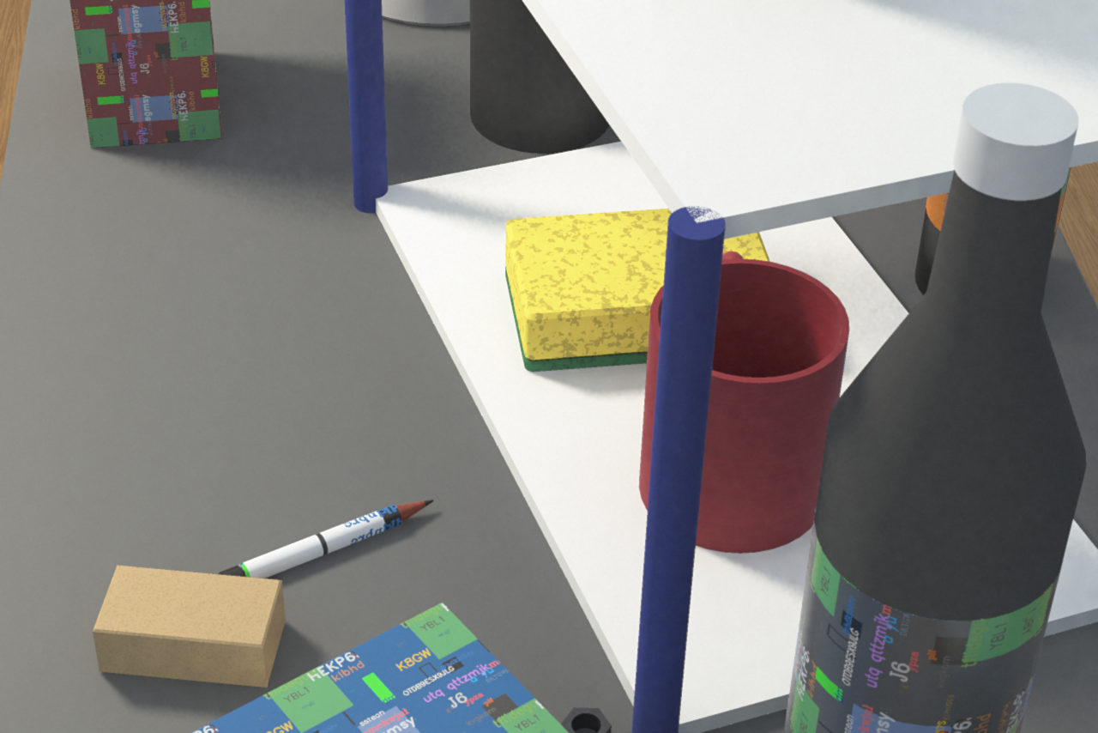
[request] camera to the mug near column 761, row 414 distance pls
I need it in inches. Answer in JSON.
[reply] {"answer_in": 30.9}
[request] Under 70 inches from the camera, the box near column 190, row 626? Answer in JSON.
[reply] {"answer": true}
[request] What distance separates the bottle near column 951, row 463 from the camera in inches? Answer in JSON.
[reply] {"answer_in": 23.0}
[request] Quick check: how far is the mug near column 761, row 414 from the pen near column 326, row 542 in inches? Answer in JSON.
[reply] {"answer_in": 7.2}
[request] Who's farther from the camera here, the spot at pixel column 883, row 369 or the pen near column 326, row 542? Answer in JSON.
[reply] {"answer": "pen near column 326, row 542"}
